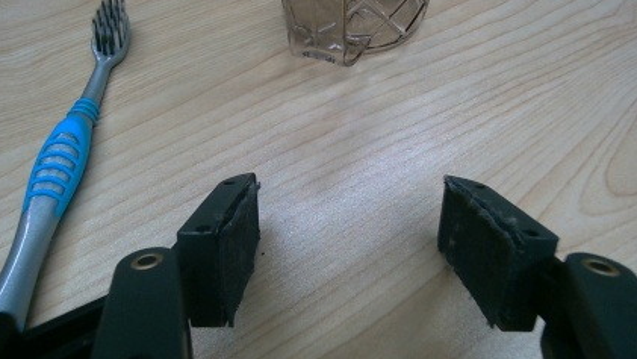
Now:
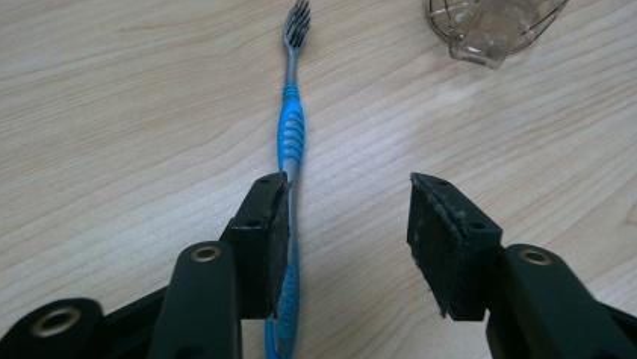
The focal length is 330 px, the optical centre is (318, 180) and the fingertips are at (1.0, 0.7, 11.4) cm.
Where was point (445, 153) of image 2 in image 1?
[286, 174]
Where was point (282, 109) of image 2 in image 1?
[53, 131]
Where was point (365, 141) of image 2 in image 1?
[176, 166]
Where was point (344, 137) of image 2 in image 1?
[149, 162]
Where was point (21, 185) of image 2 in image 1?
out of view
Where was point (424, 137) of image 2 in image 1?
[257, 156]
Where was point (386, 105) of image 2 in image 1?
[214, 119]
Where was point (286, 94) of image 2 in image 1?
[71, 111]
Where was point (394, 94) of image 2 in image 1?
[227, 105]
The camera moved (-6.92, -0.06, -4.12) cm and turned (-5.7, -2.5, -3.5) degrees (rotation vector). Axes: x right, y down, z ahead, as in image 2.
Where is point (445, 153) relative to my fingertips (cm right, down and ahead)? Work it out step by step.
Match in image 1: (286, 174)
Lens distortion: small
Corrected for the turn = (286, 174) rotated by (5.7, 2.5, 3.5) degrees = (302, 140)
Disparity in x = 302 − 445 = -143 px
Pixels from centre = 302 − 318 = -16 px
Depth = (focal length × move right − pixels from centre × move ahead) ÷ disparity = (330 × (-6.92) − (-16) × (-4.12)) ÷ (-143) = (-2283.6 − 65.92) ÷ (-143) = -2349.52 ÷ (-143) = 16.4 cm
Right of the camera = (x − centre x) × depth ÷ focal length = (445 − 318) × 16.4 ÷ 330 = 6.3 cm
Down from the camera = (y − centre y) × depth ÷ focal length = (153 − 180) × 16.4 ÷ 330 = -1.3 cm
Offset = (right, down, depth) − fingertips = (6.3, -1.3, 16.4) − (1.0, 0.7, 11.4) = (5.3, -2.0, 5.0) cm
Between the fingers? no
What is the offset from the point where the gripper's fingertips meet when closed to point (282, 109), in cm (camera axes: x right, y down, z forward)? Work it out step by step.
Match in image 1: (53, 131)
Lens distortion: small
Corrected for the turn = (53, 131) rotated by (5.7, 2.5, 3.5) degrees = (75, 83)
Disparity in x = 75 − 282 = -207 px
Pixels from centre = 75 − 318 = -243 px
Depth = (focal length × move right − pixels from centre × move ahead) ÷ disparity = (330 × (-6.92) − (-243) × (-4.12)) ÷ (-207) = (-2283.6 − 1001.16) ÷ (-207) = -3284.76 ÷ (-207) = 15.9 cm
Right of the camera = (x − centre x) × depth ÷ focal length = (282 − 318) × 15.9 ÷ 330 = -1.7 cm
Down from the camera = (y − centre y) × depth ÷ focal length = (109 − 180) × 15.9 ÷ 330 = -3.4 cm
Offset = (right, down, depth) − fingertips = (-1.7, -3.4, 15.9) − (1.0, 0.7, 11.4) = (-2.7, -4.1, 4.5) cm
Between the fingers? no
